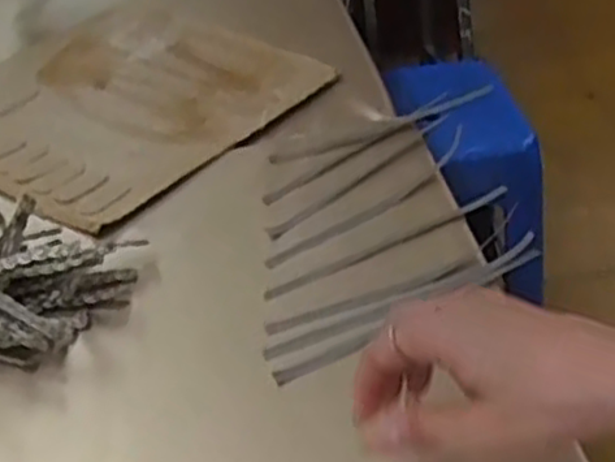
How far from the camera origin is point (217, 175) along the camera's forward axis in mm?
658

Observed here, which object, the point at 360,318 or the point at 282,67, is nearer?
the point at 360,318

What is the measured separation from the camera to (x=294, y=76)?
0.773 meters

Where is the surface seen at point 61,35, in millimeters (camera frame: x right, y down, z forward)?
(-243, -194, 876)

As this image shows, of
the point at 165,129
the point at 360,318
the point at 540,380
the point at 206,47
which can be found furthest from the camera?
the point at 206,47

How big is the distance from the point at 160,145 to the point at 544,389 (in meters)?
0.430

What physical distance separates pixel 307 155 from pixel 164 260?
0.147 metres

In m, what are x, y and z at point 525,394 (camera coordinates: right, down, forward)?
(0.088, 0.066, 0.349)

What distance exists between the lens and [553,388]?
1.130 feet

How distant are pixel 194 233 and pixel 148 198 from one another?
0.169 ft

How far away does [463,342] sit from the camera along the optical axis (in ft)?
1.229

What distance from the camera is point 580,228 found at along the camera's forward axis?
1.673 m

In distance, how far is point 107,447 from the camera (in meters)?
0.484

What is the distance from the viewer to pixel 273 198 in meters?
0.634

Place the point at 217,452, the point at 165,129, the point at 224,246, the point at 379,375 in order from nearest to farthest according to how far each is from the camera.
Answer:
1. the point at 379,375
2. the point at 217,452
3. the point at 224,246
4. the point at 165,129

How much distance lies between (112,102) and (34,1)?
0.841 ft

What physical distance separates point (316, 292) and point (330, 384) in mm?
74

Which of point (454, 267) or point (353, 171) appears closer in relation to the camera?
point (454, 267)

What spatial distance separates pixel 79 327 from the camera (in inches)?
21.57

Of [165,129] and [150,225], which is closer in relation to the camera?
[150,225]

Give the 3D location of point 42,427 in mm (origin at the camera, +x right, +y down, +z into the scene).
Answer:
(-144, 106, 497)

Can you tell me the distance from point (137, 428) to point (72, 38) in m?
0.496

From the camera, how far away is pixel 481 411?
363mm
